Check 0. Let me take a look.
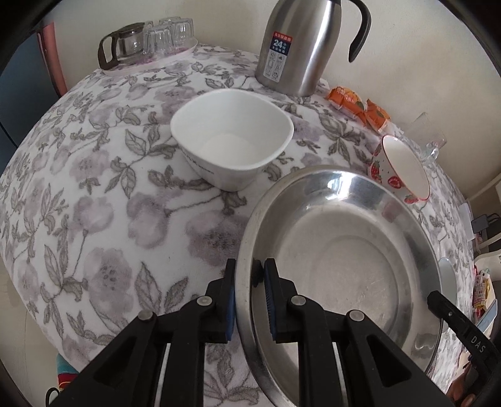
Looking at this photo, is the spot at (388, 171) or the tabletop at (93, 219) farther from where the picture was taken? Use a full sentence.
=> Checking the spot at (388, 171) against the tabletop at (93, 219), the farther from the camera turns out to be the spot at (388, 171).
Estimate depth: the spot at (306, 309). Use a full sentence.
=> The distance between the lens and the spot at (306, 309) is 69 mm.
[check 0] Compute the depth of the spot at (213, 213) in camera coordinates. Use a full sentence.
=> Seen from the camera, the spot at (213, 213) lies at a depth of 194 mm.
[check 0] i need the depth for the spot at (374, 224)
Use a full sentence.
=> The spot at (374, 224) has a depth from the camera of 183 mm.
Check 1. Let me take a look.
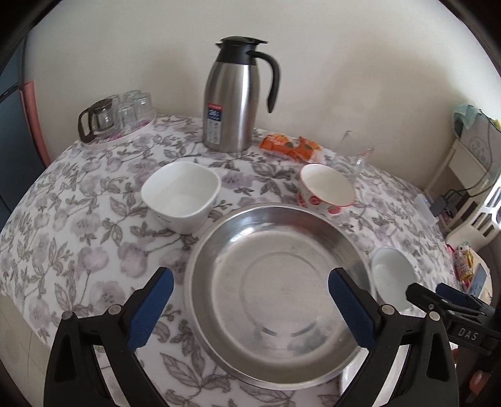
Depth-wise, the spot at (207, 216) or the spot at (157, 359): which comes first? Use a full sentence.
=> Looking at the spot at (207, 216) and the spot at (157, 359), what sits nearer the lens is the spot at (157, 359).
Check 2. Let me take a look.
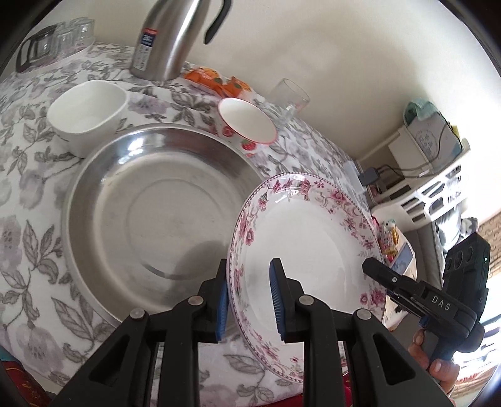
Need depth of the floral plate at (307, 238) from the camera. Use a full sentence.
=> The floral plate at (307, 238) has a depth from the camera of 184 mm.
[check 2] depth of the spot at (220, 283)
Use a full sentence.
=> Relative to the camera, the spot at (220, 283) sits at a depth of 93 mm.
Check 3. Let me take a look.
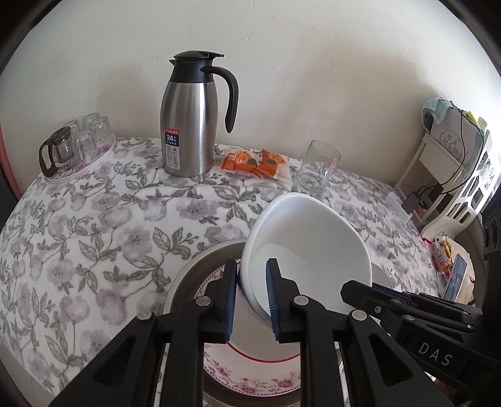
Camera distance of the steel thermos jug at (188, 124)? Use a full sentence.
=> From the viewpoint of this photo, the steel thermos jug at (188, 124) is 335 mm away.
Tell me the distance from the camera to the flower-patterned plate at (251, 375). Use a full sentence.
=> The distance from the camera to the flower-patterned plate at (251, 375) comes out to 164 mm.
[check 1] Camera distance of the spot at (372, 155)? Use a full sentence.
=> The picture puts the spot at (372, 155) at a depth of 556 mm.
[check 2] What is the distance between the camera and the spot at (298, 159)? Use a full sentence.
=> The range from the camera to the spot at (298, 159) is 433 mm.
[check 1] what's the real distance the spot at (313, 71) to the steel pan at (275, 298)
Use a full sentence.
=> The 3D distance between the spot at (313, 71) and the steel pan at (275, 298) comes to 567 mm.
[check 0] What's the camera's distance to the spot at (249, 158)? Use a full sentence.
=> The camera is separated from the spot at (249, 158) by 229 mm.
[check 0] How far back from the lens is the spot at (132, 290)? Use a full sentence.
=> Measured from the camera, the spot at (132, 290) is 150 mm away.
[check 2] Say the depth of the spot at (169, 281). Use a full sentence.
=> Relative to the camera, the spot at (169, 281) sits at a depth of 167 mm.
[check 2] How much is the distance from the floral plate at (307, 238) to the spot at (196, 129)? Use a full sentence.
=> The floral plate at (307, 238) and the spot at (196, 129) are 184 mm apart.
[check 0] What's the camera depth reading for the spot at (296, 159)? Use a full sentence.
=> The estimated depth of the spot at (296, 159) from the camera is 242 mm.
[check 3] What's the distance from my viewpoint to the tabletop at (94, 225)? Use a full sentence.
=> From the lens, the tabletop at (94, 225) is about 275 mm away.
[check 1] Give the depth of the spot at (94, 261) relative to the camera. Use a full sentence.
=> The z-distance from the camera to the spot at (94, 261) is 222 mm.
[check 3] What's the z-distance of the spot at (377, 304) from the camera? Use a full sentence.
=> The camera is separated from the spot at (377, 304) by 99 mm.
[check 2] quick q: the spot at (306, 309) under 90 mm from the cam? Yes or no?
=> Yes
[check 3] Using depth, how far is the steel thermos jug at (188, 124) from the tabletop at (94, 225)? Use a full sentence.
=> distance from the steel thermos jug at (188, 124) to the tabletop at (94, 225) is roughly 268 mm
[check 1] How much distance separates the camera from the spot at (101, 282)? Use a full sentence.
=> The distance from the camera to the spot at (101, 282) comes out to 206 mm.
